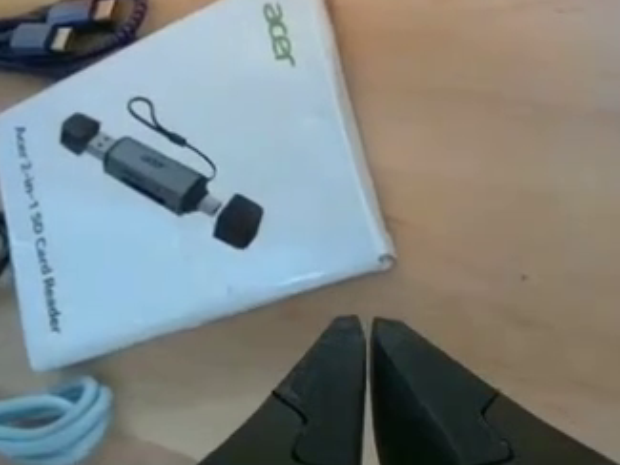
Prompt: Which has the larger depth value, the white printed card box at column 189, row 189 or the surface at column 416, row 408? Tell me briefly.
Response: The white printed card box at column 189, row 189, it's more distant.

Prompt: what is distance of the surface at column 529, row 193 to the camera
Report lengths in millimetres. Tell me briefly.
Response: Somewhere near 154 mm.

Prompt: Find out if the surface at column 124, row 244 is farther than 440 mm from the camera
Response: no

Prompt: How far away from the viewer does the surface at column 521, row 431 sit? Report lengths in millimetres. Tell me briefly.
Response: Maybe 66 mm.

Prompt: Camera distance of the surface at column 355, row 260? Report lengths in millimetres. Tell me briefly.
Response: I'd estimate 160 mm.

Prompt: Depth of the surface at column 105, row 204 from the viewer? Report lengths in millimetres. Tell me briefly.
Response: The camera is 192 mm from the surface at column 105, row 204.

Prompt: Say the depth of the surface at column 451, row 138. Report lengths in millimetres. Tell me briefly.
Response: I'd estimate 163 mm.

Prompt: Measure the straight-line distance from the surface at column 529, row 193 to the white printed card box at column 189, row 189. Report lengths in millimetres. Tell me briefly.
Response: About 93 mm, straight-line.

